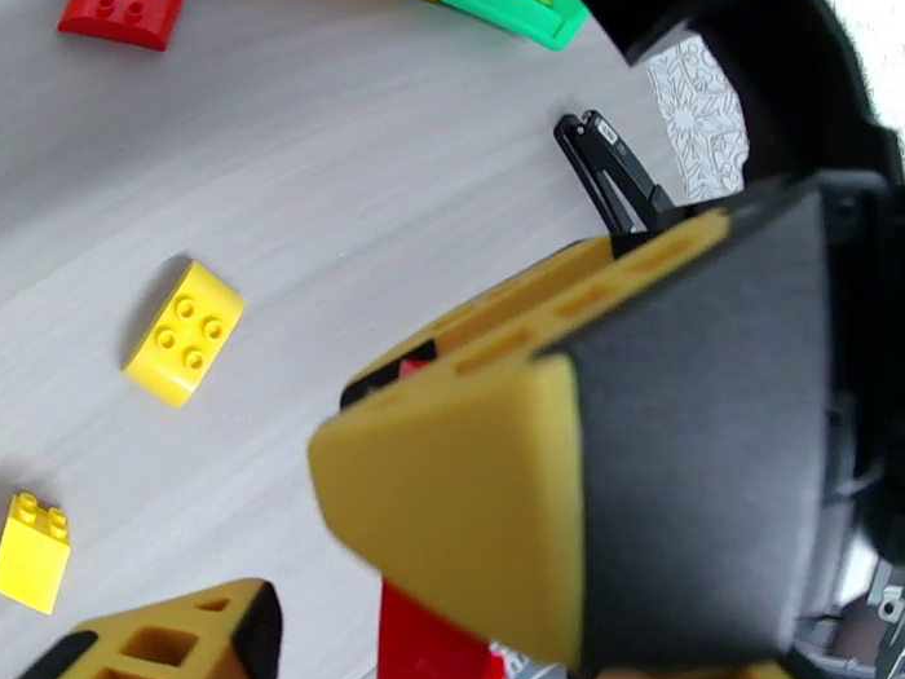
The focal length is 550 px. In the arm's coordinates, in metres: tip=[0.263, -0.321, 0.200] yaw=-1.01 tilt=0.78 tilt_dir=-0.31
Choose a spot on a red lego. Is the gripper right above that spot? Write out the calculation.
Red lego: at (117, 5)
Spot straight below the gripper: (169, 450)
Offset right in the picture ≈ -0.051 m
Offset up in the picture ≈ 0.210 m
Picture right, in the arm's axes = (cos(yaw), sin(yaw)) = (cos(-1.01), sin(-1.01)) = (0.532, -0.847)
Picture up, in the arm's axes = (-sin(yaw), cos(yaw)) = (0.847, 0.532)
Move = offset right × picture right + offset up × picture up = -0.051 × (0.532, -0.847) + 0.210 × (0.847, 0.532) = (0.151, 0.155) m
New position = tip + move = (0.263, -0.321) + (0.151, 0.155) = (0.414, -0.166) m
Distance to move = √(0.151² + 0.155²) = 0.216 m
Lined up (within 0.02 m)? 0.216 ≥ 0.02, so no
